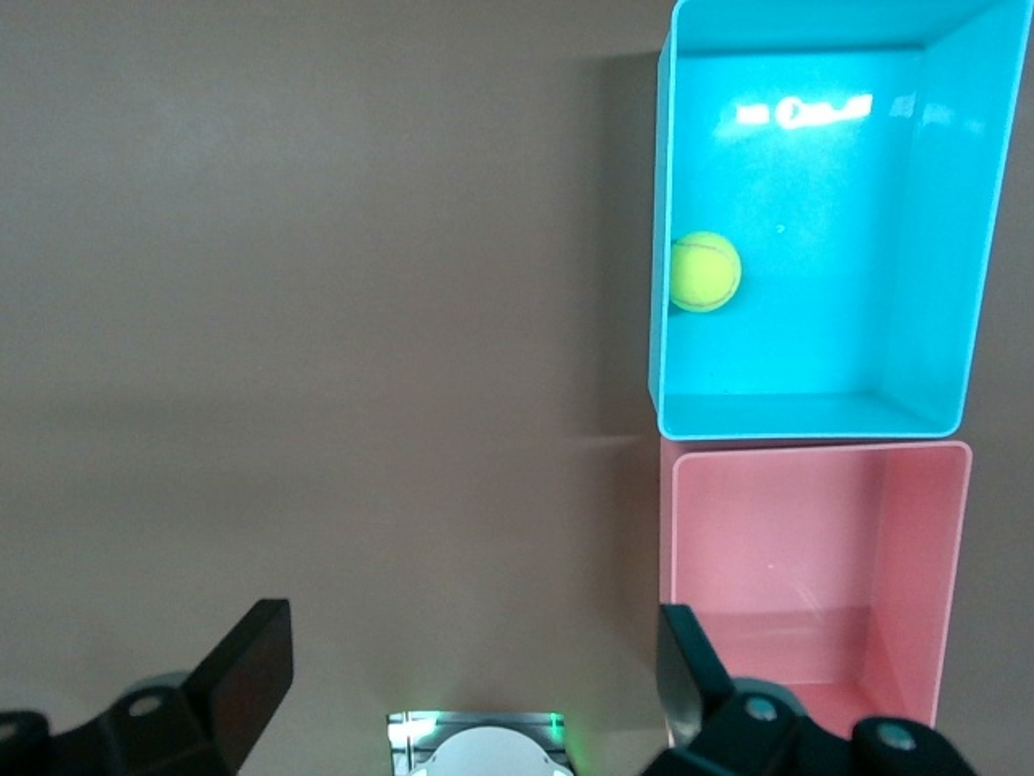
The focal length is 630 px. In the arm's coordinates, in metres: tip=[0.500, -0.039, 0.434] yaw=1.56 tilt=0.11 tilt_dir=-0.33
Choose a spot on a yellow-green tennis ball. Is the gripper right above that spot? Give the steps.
Yellow-green tennis ball: at (705, 259)
Where the gripper would land: (520, 355)
Offset right in the picture ≈ 0.158 m
Offset up in the picture ≈ 0.086 m
Picture right, in the arm's axes = (cos(yaw), sin(yaw)) = (cos(1.56), sin(1.56)) = (0.011, 1.000)
Picture up, in the arm's axes = (-sin(yaw), cos(yaw)) = (-1.000, 0.011)
Move = offset right × picture right + offset up × picture up = 0.158 × (0.011, 1.000) + 0.086 × (-1.000, 0.011) = (-0.084, 0.159) m
Target = tip + move = (0.500, -0.039) + (-0.084, 0.159) = (0.416, 0.120) m
Distance to move = √((-0.084)² + 0.159²) = 0.180 m
Lined up (within 0.02 m)? 0.180 ≥ 0.02, so no
